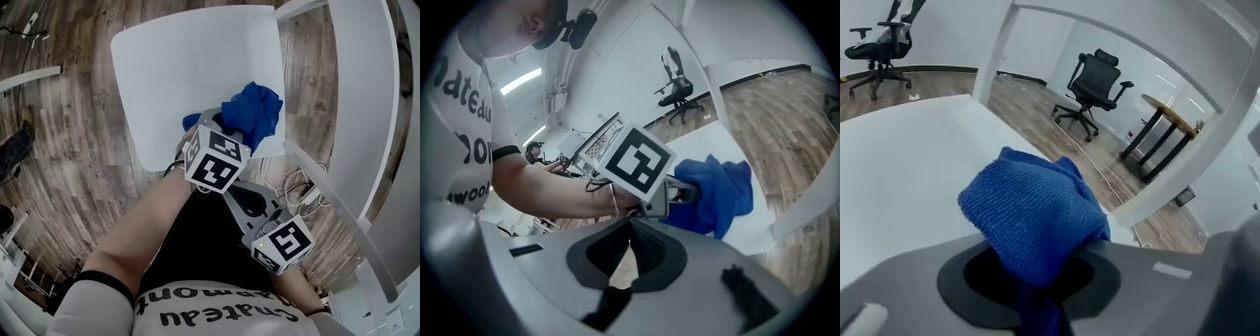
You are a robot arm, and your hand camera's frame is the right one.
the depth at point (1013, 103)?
142 cm.
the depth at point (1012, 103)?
140 cm.
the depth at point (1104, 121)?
247 cm.
